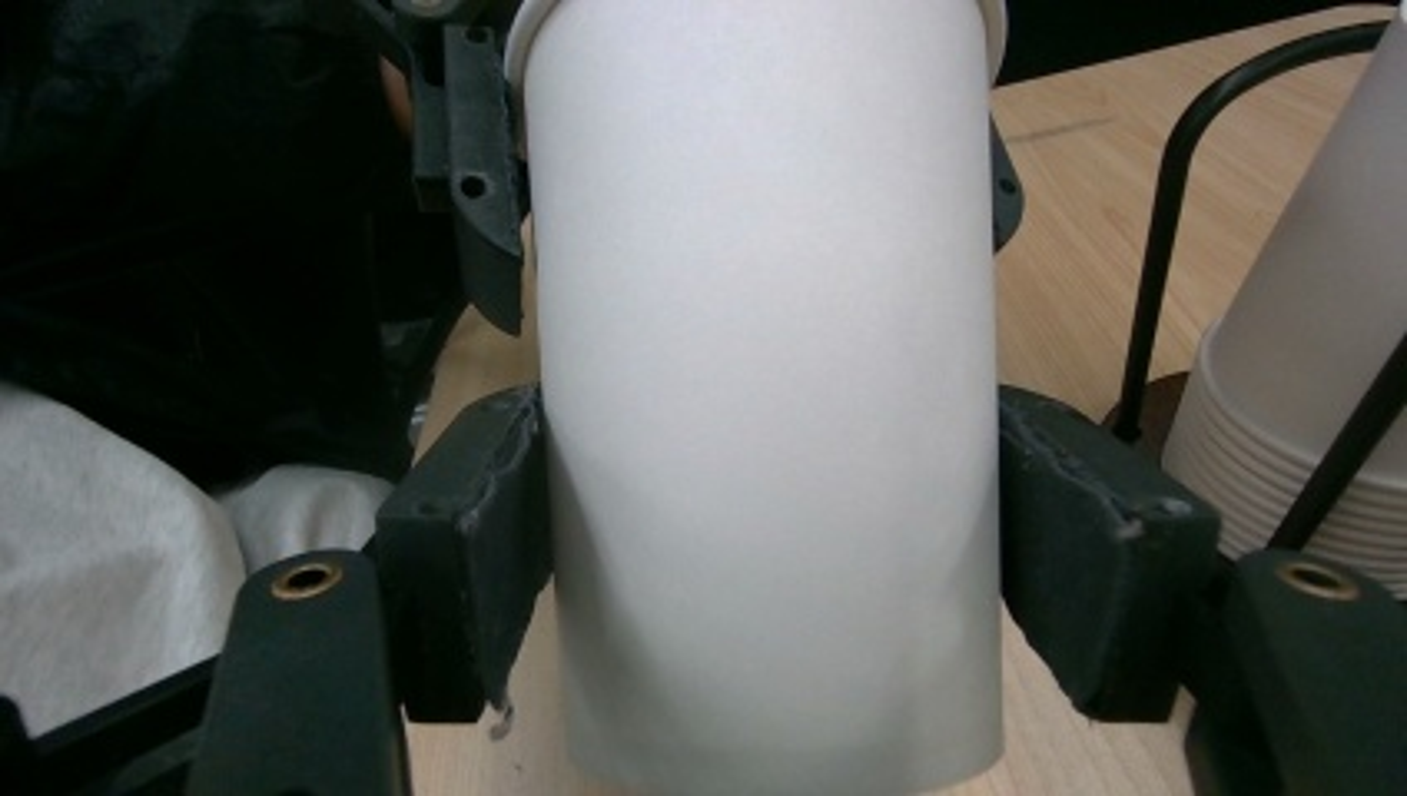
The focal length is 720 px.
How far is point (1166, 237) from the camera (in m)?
0.192
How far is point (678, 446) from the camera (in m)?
0.077
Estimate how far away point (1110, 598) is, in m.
0.068
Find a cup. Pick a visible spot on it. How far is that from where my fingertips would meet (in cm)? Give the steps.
Where the fingertips would meet: at (758, 439), depth: about 11.2 cm
Cup: at (774, 383), depth: about 7.4 cm
Forward = object depth - fingertip depth = 7.4 - 11.2 = -3.8 cm
Right of the fingertips: about -0.1 cm
Down from the fingertips: about -0.8 cm
Total distance = sqrt(forward^2 + right^2 + down^2) = sqrt((-3.8)^2 + (-0.1)^2 + (-0.8)^2) = 3.9 cm
